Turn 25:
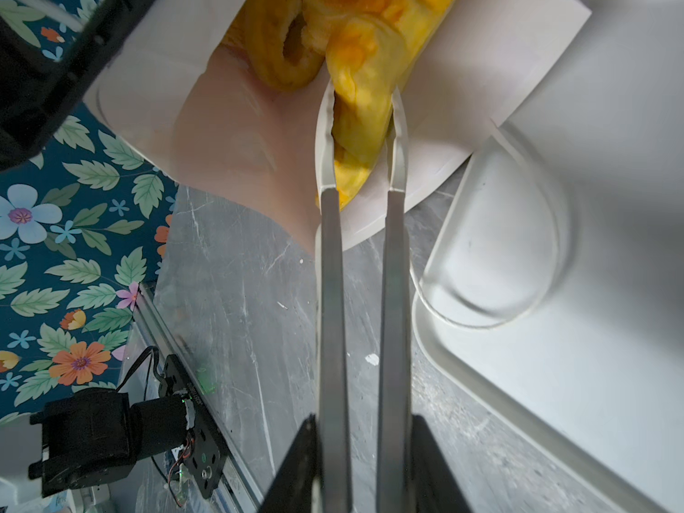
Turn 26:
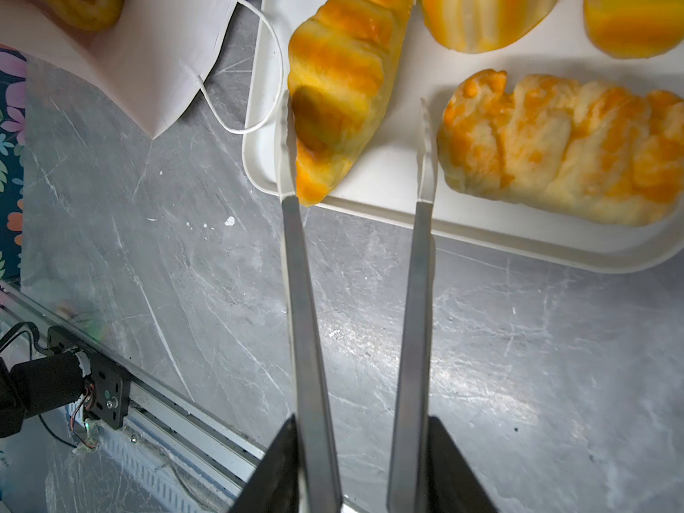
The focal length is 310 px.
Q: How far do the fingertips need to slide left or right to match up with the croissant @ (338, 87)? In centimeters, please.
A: left 1.0
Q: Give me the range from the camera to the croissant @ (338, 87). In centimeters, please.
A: 17.0
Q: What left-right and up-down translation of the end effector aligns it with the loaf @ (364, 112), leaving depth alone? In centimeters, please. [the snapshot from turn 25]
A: right 0.4, up 7.9
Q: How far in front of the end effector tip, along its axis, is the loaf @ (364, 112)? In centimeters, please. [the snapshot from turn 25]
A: 10.1
